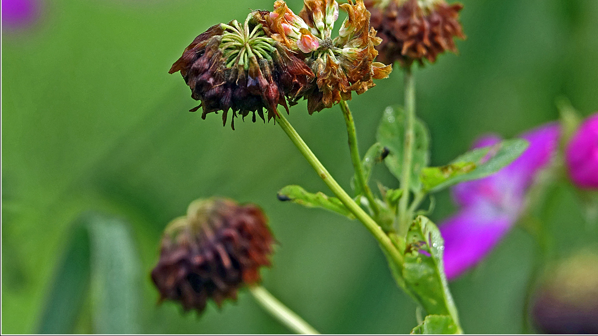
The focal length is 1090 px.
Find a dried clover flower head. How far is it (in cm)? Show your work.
Location: (241, 69)
Endpoints: (173, 64), (313, 75)
Apparent size = sqrt((313 - 173)^2 + (75 - 64)^2) = 140 px
True size ≈ 2.1 cm
Depth = focal length * true size / apparent size = 1090 * 2.1 / 140 = 16.4 cm
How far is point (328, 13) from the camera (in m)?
0.17
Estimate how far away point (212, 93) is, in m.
0.16
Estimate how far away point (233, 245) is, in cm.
23.0
